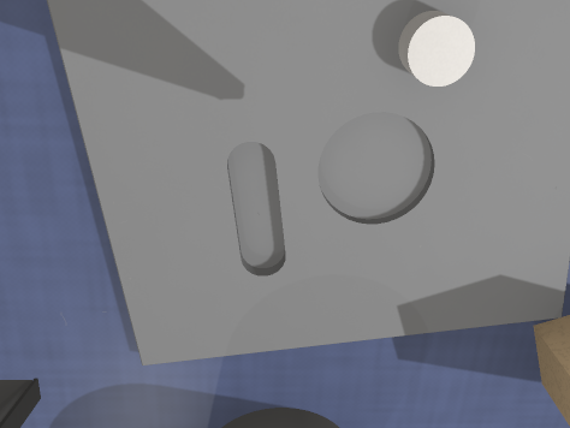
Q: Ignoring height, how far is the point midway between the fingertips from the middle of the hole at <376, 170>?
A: about 2.5 cm
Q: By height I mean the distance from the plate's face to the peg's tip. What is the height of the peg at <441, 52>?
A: about 1.3 cm
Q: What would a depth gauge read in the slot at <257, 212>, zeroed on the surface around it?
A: about 0.6 cm
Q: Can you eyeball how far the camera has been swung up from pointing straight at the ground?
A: about 24 degrees
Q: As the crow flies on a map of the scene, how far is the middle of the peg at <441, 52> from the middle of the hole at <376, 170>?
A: about 4.3 cm
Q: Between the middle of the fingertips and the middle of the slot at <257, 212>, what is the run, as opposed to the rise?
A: about 2.0 cm
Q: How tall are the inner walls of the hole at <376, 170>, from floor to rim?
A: about 0.4 cm
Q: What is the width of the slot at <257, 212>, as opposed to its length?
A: about 1.6 cm
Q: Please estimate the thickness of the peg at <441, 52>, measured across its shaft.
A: about 2.0 cm
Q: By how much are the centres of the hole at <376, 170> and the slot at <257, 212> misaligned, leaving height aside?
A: about 4.3 cm
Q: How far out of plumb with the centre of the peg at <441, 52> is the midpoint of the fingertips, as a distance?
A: about 5.7 cm
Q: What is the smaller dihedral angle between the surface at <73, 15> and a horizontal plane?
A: about 0 degrees
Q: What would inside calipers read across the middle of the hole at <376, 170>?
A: about 4.0 cm
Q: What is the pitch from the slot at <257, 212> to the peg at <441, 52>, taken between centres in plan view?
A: about 7.7 cm
